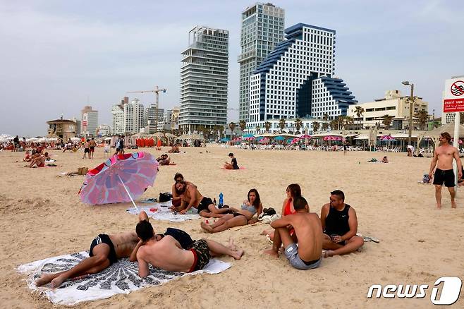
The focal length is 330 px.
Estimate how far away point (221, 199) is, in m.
7.414
